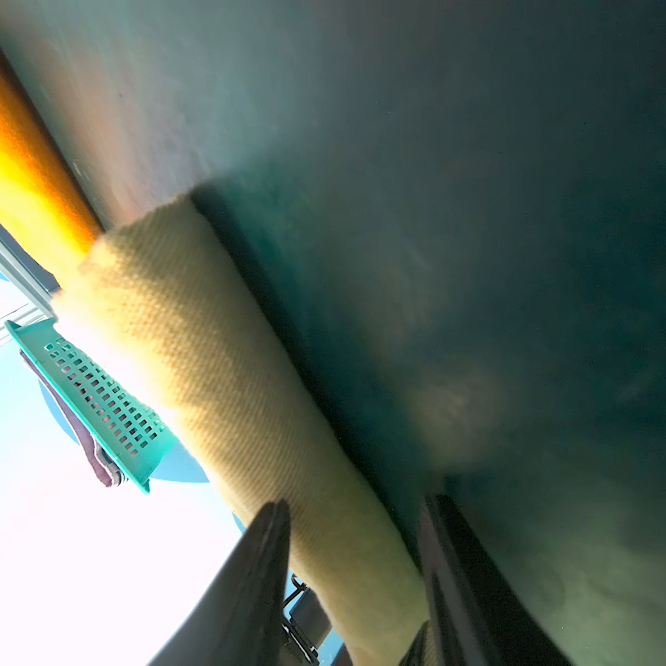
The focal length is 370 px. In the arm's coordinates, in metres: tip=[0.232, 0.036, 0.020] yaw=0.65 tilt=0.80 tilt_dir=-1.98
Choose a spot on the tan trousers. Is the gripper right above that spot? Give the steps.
Tan trousers: at (228, 375)
Where the gripper would land: (406, 483)
Error right in the picture ≈ -0.045 m
Error up in the picture ≈ 0.024 m
Picture right, in the arm's axes = (cos(yaw), sin(yaw)) = (cos(0.65), sin(0.65)) = (0.796, 0.605)
Picture up, in the arm's axes = (-sin(yaw), cos(yaw)) = (-0.605, 0.796)
Move = error right × picture right + error up × picture up = -0.045 × (0.796, 0.605) + 0.024 × (-0.605, 0.796) = (-0.050, -0.008) m
Goal = tip + move = (0.232, 0.036) + (-0.050, -0.008) = (0.182, 0.028) m
Distance to move = √((-0.050)² + (-0.008)²) = 0.051 m
Lined up (within 0.02 m)? 0.051 ≥ 0.02, so no
